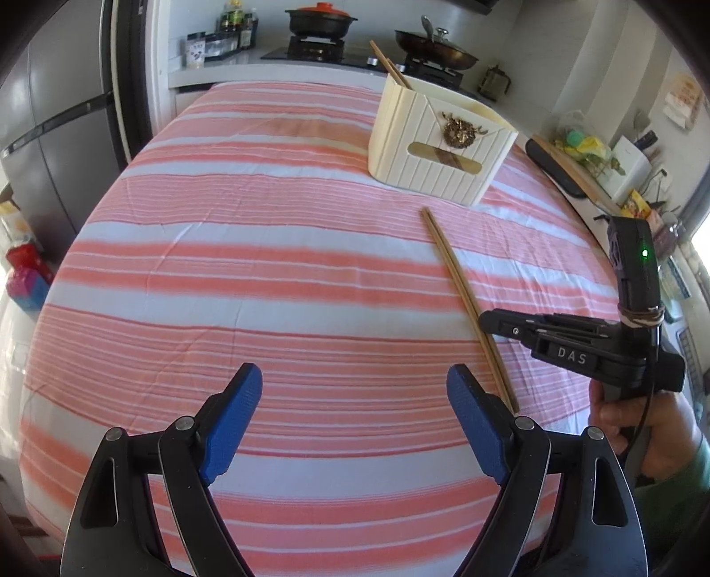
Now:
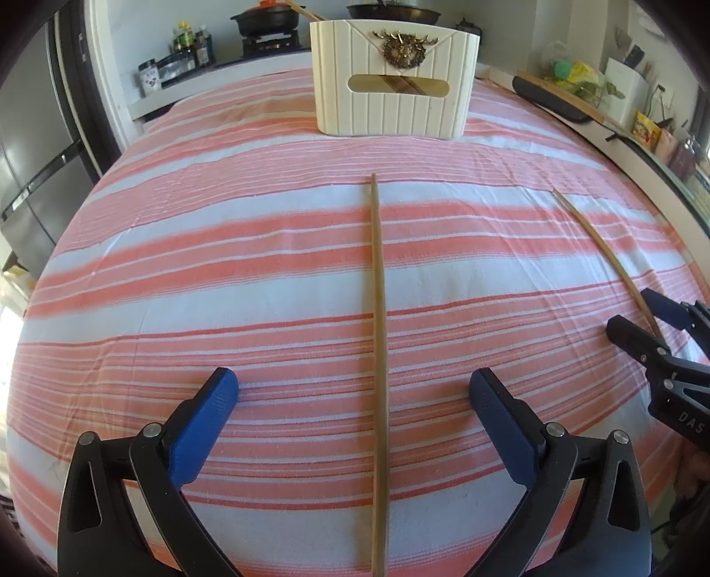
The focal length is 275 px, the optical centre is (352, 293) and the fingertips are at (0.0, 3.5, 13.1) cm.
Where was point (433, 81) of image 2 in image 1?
[472, 161]
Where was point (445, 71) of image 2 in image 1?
[483, 156]
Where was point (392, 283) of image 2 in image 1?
[421, 322]
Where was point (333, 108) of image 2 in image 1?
[389, 163]
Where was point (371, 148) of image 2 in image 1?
[413, 206]
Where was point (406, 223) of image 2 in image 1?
[434, 279]
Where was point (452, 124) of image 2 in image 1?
[473, 196]
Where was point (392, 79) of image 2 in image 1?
[442, 152]
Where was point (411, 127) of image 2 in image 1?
[443, 192]
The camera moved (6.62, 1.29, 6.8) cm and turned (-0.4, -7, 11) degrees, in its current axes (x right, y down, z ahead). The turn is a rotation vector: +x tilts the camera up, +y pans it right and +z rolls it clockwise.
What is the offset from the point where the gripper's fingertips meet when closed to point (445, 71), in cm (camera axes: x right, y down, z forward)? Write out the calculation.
Match in image 1: (483, 156)
Lens distortion: too large to triangulate
Depth by eye ≈ 18.1 cm
Right of the camera ≈ 8.6 cm
Down from the camera ≈ -20.7 cm
Offset = (right, down, depth) - fingertips = (8.6, -20.7, 18.1) - (0.0, 3.5, 13.1) = (8.6, -24.2, 5.0) cm
Between the fingers? no
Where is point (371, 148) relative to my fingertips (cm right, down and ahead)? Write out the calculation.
Match in image 1: (413, 206)
Lens distortion: noticeable, but triangulation still works here
Corrected for the turn = (413, 206) rotated by (0.4, 7, -11) degrees = (431, 187)
Disparity in x = 431 - 371 = 60 px
Pixels from centre = 431 - 352 = 79 px
Depth = (focal length × move right - pixels from centre × move ahead) / disparity = (275 × 6.62 - 79 × 6.8) / 60 = (1820.5 - 537.2) / 60 = 1283.3 / 60 = 21.4 cm
Right of the camera ≈ 1.6 cm
Down from the camera ≈ -12.6 cm
Offset = (right, down, depth) - fingertips = (1.6, -12.6, 21.4) - (0.0, 3.5, 13.1) = (1.6, -16.1, 8.3) cm
Between the fingers? no
